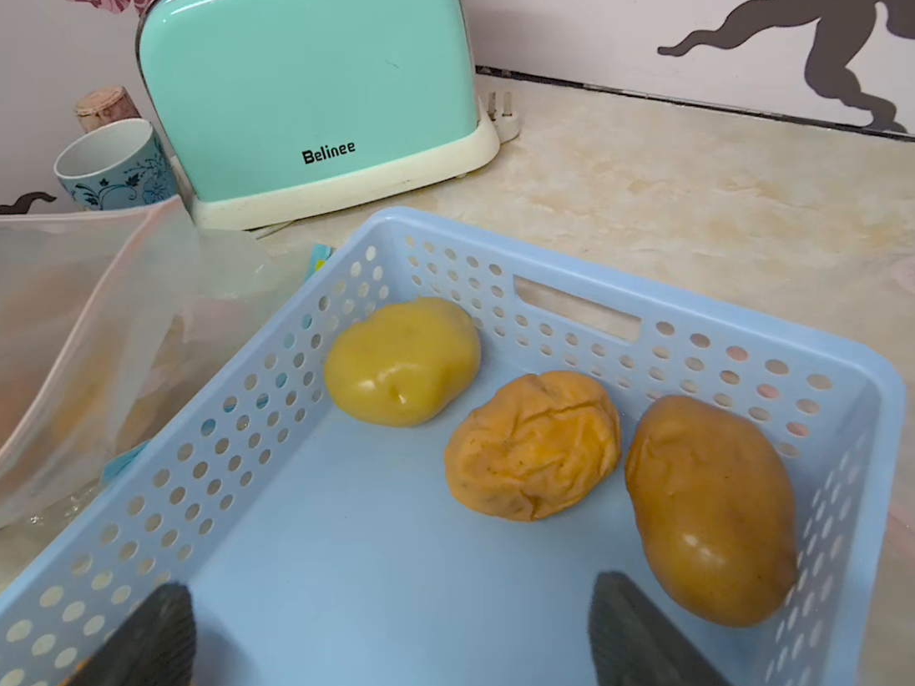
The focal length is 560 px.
Prompt: Which way, left or right, should the potato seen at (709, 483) be dragged across the image to reach the basket seen at (397, 674)? Format: JSON
Response: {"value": "left"}

Prompt: If the robot picked up the basket seen at (397, 674) and carried it over to the potato, would it move up or down in the image? Format: JSON
Response: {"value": "up"}

